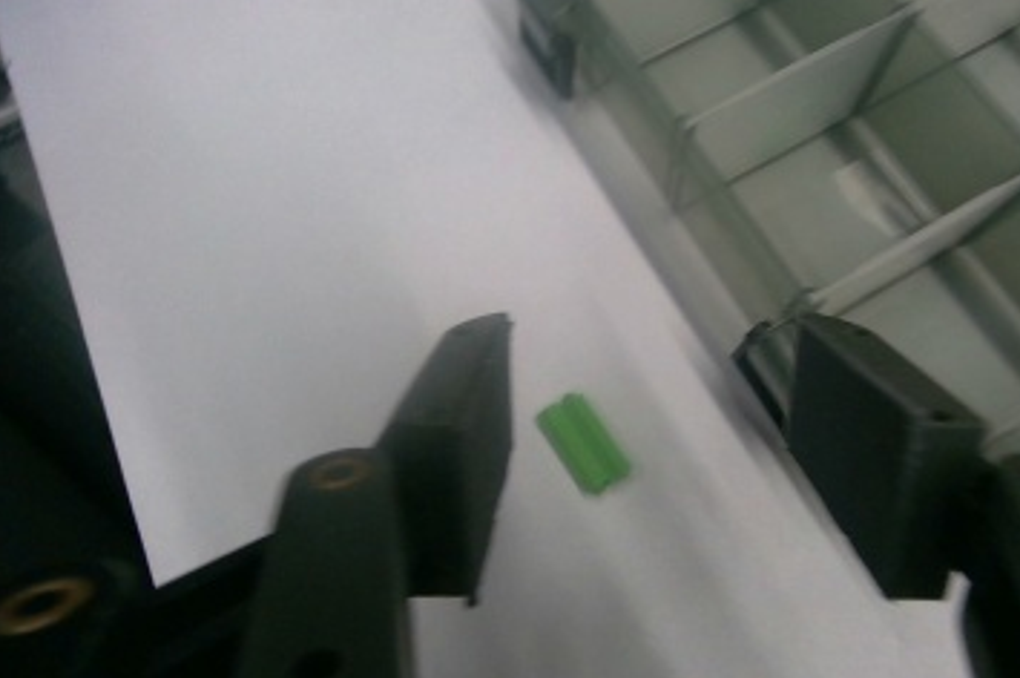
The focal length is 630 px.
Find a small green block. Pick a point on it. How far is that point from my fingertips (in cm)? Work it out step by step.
Where the fingertips would meet: at (643, 372), depth ≈ 11.2 cm
Small green block: at (584, 440), depth ≈ 16.0 cm
Ahead = object depth − fingertip depth = 16.0 − 11.2 = 4.8 cm
Right of the fingertips ≈ -1.1 cm
Down from the fingertips ≈ 2.0 cm
Total distance = √(ahead² + right² + down²) = √(4.8² + (-1.1)² + 2.0²) = 5.3 cm
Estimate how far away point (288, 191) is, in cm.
18.9
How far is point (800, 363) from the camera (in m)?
0.098
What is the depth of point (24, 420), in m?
0.206
